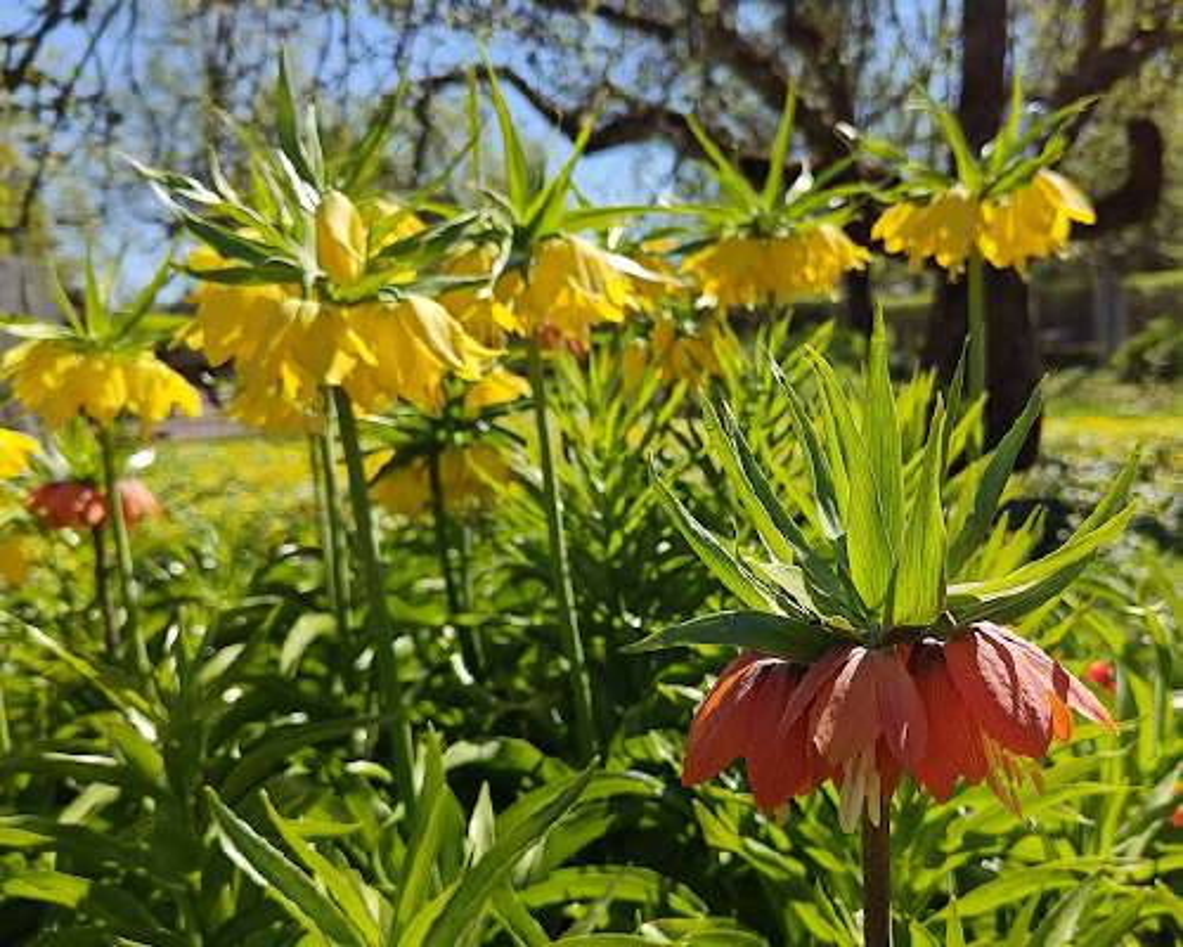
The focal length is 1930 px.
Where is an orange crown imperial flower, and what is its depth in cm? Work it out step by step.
Location: (878, 609)
Endpoints: (878, 325), (878, 822)
Apparent size = 822 − 325 = 497 px
Real size ≈ 17.3 cm
Depth = focal length × real size ÷ apparent size = 1930 × 17.3 ÷ 497 = 67.2 cm
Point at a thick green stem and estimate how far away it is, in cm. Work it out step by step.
Location: (561, 571)
Endpoints: (533, 335), (590, 756)
Apparent size = √((590 − 533)² + (756 − 335)²) = 425 px
Real size ≈ 26.9 cm
Depth = focal length × real size ÷ apparent size = 1930 × 26.9 ÷ 425 = 122.2 cm
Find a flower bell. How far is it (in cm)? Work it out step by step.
Location: (341, 237)
Endpoints: (334, 190), (346, 285)
Apparent size = √((346 − 334)² + (285 − 190)²) = 96 px
Real size ≈ 4.9 cm
Depth = focal length × real size ÷ apparent size = 1930 × 4.9 ÷ 96 = 98.5 cm
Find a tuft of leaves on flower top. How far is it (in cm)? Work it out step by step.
Location: (874, 526)
Endpoints: (689, 540), (1129, 507)
Apparent size = √((1129 − 689)² + (540 − 507)²) = 441 px
Real size ≈ 15.6 cm
Depth = focal length × real size ÷ apparent size = 1930 × 15.6 ÷ 441 = 68.3 cm
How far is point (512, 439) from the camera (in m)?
1.535
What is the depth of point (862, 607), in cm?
68.8
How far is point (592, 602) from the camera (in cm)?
146.7
